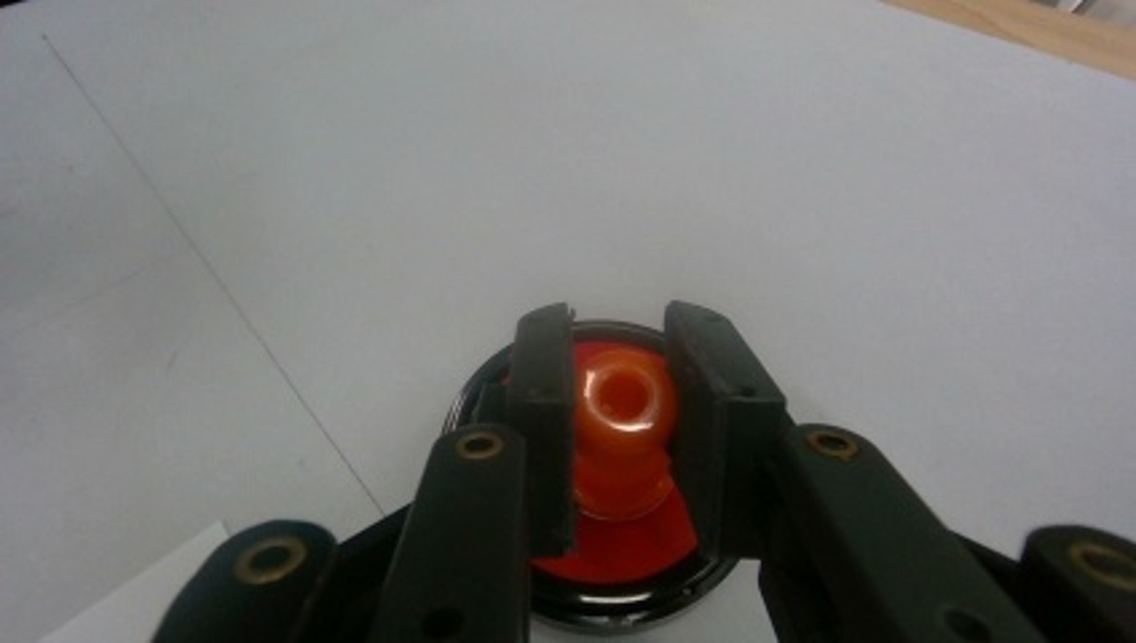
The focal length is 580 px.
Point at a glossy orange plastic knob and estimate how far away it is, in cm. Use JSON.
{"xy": [625, 389], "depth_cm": 9.4}
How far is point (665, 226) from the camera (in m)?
0.182
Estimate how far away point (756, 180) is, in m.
0.193
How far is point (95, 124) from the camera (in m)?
0.227
